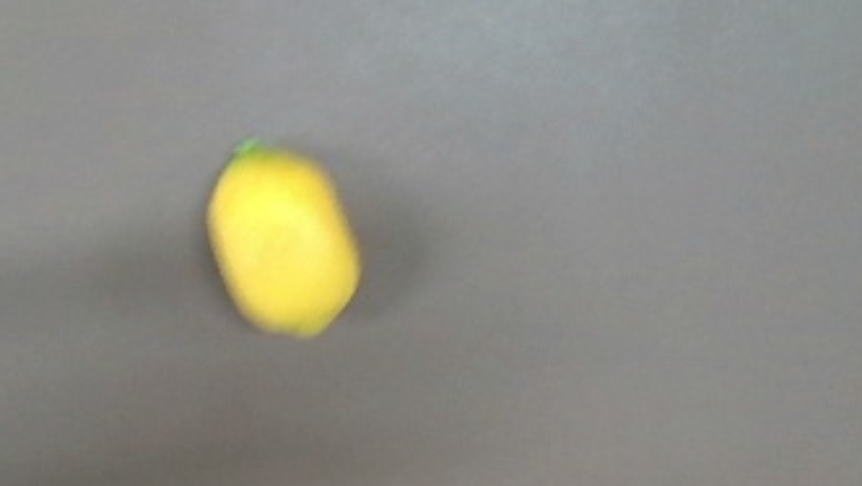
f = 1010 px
Which way should the lemon located at x=279, y=227 be pushed to move it toward the middle of the photo, right or left? right
Which way should the camera pan to push the lemon located at x=279, y=227 further from the centre of the view, left or right? right
